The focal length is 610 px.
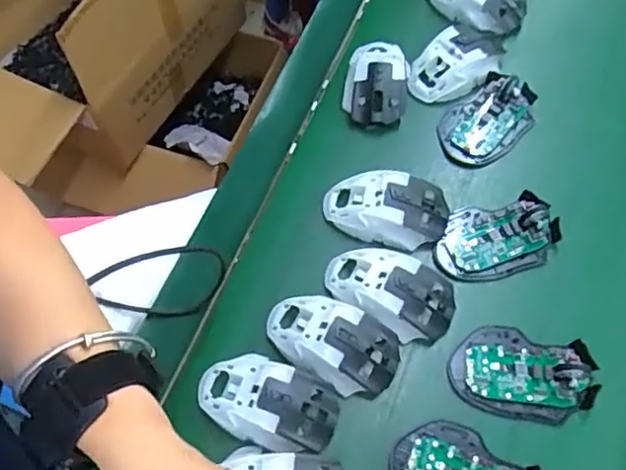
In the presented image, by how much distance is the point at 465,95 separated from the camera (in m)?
0.637

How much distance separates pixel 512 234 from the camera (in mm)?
561

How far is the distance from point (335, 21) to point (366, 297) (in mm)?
349

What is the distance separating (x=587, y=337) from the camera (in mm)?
537

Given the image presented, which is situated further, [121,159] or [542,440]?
[121,159]

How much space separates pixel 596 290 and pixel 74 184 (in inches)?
40.78

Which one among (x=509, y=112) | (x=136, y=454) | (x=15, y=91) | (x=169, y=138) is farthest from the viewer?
(x=169, y=138)

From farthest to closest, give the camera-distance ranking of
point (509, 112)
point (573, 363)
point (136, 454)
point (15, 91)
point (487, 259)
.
point (15, 91) → point (509, 112) → point (487, 259) → point (573, 363) → point (136, 454)

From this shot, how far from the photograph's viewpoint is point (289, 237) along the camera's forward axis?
1.916 ft

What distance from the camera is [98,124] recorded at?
114.5 cm

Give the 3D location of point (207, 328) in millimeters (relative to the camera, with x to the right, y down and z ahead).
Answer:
(-95, 84, 546)

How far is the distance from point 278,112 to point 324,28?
126 millimetres

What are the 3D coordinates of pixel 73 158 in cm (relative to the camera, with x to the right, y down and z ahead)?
(-48.2, -15.4, 122.2)

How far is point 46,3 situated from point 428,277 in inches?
44.61

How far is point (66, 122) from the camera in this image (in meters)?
1.093

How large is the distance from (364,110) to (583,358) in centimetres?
31.4

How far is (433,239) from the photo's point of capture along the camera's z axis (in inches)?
22.36

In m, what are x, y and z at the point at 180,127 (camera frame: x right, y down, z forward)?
(-0.313, -0.253, 1.432)

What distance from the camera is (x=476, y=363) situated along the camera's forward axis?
1.671 ft

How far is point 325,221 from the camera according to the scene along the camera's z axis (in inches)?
22.94

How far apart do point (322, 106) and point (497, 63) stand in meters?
0.191

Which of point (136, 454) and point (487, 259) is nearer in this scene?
point (136, 454)
